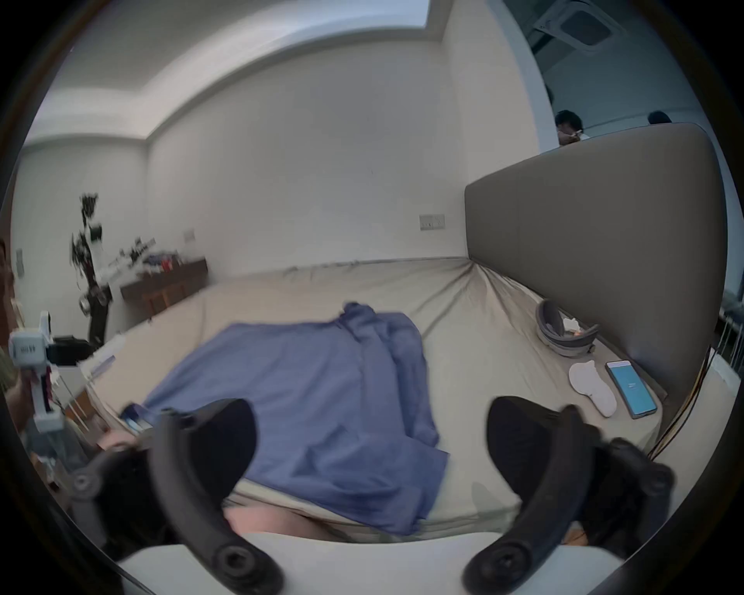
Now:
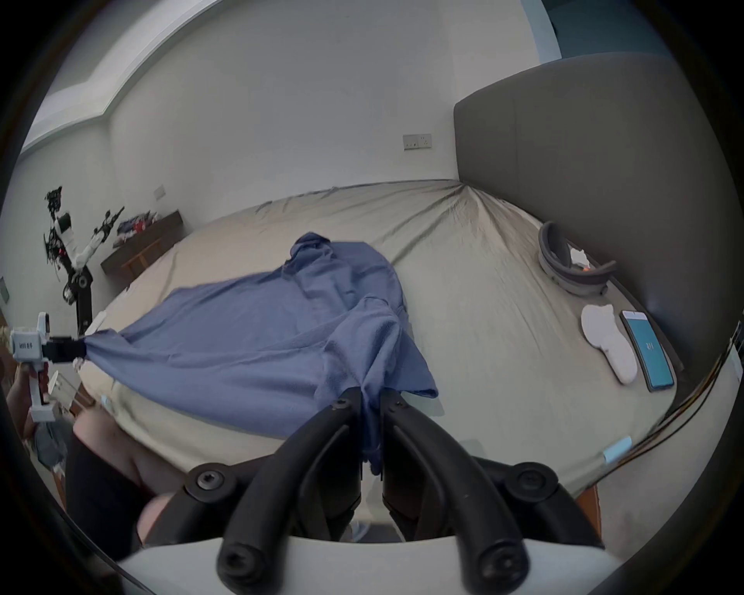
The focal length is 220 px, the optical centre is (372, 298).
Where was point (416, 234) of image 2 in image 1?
[436, 314]
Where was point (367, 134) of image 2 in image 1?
[388, 214]
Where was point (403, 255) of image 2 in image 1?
[428, 332]
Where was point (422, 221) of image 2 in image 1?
[439, 301]
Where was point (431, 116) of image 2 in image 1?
[444, 197]
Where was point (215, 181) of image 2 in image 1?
[244, 238]
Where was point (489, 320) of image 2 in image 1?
[497, 382]
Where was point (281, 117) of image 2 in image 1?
[312, 190]
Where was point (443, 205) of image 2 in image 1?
[456, 285]
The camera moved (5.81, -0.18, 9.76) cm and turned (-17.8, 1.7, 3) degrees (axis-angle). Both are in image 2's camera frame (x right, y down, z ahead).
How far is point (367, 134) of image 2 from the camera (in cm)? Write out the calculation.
Match in image 1: (388, 214)
Lens distortion: too large to triangulate
Depth by eye ≈ 108.9 cm
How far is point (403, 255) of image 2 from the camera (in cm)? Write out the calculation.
Match in image 1: (428, 332)
Lens distortion: small
With the camera's turn undone = (428, 332) rotated by (17.8, -1.7, -3) degrees = (421, 260)
Shift in x = 421 - 403 = 18 px
Pixels from centre = 421 - 372 = 49 px
Depth = (focal length × move right - pixels from centre × move ahead) / shift = (220 × 5.81 - 49 × 9.76) / 18 = (1278.2 - 478.24) / 18 = 799.96 / 18 = 44.4 cm
